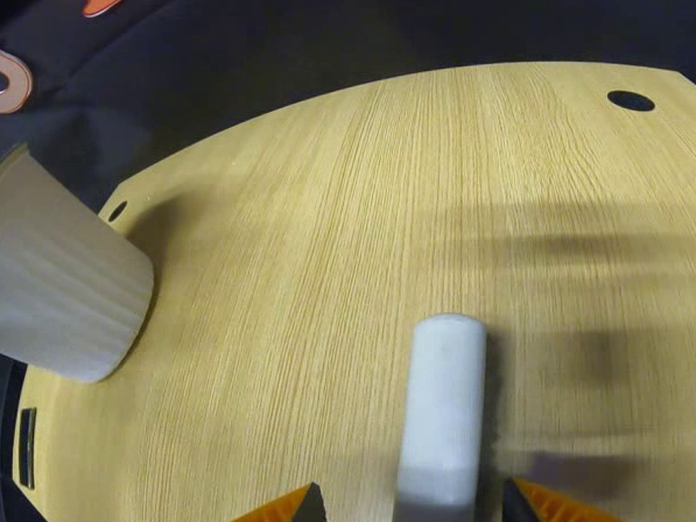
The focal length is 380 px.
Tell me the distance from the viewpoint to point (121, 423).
29.1 cm, roughly.
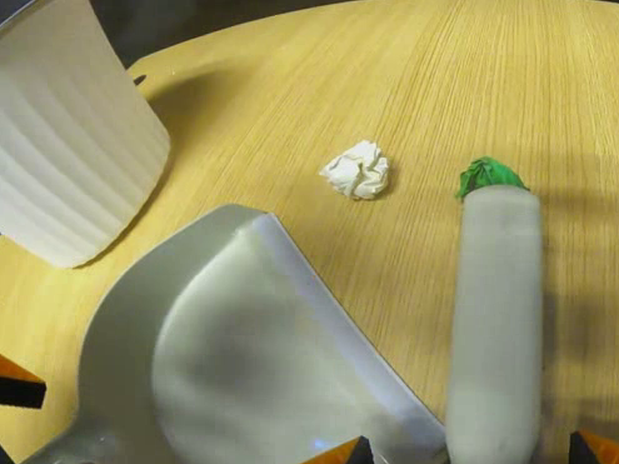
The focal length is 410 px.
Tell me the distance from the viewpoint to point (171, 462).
19.4 cm, roughly.
